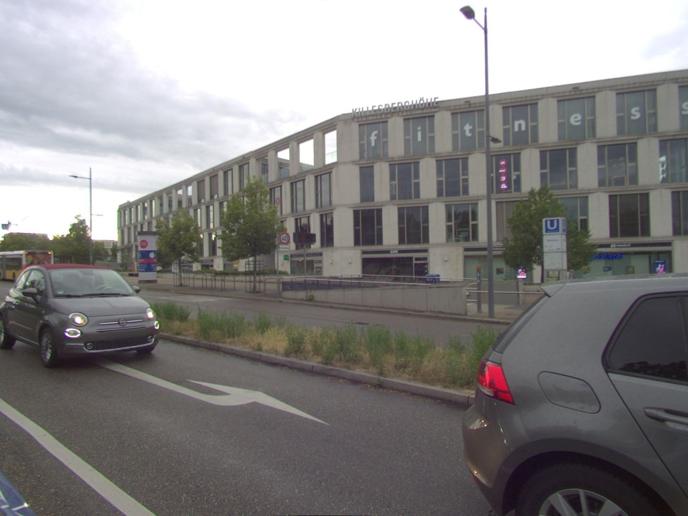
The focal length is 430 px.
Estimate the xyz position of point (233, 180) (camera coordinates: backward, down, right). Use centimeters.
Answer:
(-5584, -992, -1457)

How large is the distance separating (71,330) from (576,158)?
127 ft

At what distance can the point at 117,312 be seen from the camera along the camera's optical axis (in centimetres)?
653

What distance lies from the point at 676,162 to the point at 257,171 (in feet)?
136

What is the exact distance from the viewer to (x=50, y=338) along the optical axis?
600 centimetres

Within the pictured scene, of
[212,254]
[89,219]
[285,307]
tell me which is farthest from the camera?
[212,254]

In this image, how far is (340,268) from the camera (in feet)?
133

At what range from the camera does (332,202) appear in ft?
136

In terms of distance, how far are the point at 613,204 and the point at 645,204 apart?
2.15 m

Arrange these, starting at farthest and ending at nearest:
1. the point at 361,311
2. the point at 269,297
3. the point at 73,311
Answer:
the point at 269,297
the point at 361,311
the point at 73,311

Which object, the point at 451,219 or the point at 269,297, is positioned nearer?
the point at 269,297

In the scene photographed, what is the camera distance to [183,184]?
67936mm

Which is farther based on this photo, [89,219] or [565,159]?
[89,219]

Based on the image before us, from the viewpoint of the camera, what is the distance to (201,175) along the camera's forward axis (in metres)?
63.3

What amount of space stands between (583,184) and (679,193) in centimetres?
659

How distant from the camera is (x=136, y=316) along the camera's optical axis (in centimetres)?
682

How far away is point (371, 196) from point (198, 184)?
32.9m

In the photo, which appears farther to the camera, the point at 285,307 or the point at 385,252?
the point at 385,252

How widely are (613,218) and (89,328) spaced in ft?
127

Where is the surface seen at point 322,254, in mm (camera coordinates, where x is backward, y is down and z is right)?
(-42404, -335, -2120)

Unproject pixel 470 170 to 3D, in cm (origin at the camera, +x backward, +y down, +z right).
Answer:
(-3776, -742, 1096)

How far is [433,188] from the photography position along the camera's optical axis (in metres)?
38.6

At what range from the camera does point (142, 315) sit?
7.09m
